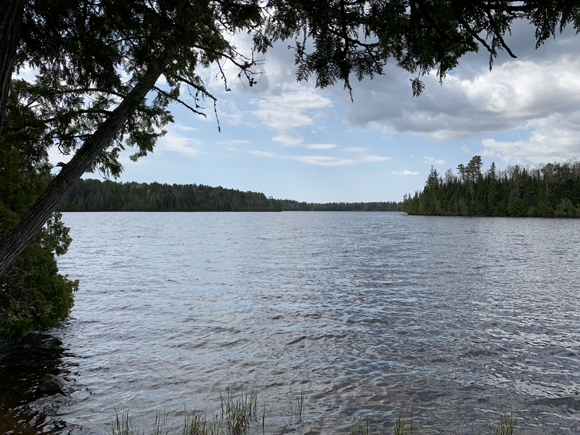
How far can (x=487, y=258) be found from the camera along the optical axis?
28.3 meters

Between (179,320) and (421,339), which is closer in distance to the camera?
(421,339)

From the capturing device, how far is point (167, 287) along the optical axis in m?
18.0

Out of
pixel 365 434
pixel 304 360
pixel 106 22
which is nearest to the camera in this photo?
pixel 106 22

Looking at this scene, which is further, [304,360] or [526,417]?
[304,360]

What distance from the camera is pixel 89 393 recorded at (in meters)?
7.25

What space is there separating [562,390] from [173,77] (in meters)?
10.0

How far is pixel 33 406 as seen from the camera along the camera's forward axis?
259 inches

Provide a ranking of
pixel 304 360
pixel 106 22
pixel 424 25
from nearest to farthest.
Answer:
1. pixel 424 25
2. pixel 106 22
3. pixel 304 360

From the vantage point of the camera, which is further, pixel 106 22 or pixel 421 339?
pixel 421 339

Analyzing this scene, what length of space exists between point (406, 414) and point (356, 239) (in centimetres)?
4231

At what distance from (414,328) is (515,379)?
143 inches

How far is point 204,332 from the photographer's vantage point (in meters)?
11.1

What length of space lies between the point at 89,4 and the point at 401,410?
26.8ft

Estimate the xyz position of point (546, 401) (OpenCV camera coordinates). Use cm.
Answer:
(520, 372, 688)

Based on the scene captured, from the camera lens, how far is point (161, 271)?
2275 cm

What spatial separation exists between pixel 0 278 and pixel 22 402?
139 inches

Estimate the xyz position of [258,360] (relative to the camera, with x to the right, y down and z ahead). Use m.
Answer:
(-0.82, 3.75, 8.89)

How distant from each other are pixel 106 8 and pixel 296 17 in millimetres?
2457

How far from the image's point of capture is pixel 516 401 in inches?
271

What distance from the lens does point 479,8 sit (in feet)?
9.52

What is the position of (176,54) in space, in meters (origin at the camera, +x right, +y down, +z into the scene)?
(-1.48, -2.13, 4.44)

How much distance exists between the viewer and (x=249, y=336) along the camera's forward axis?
35.2 ft
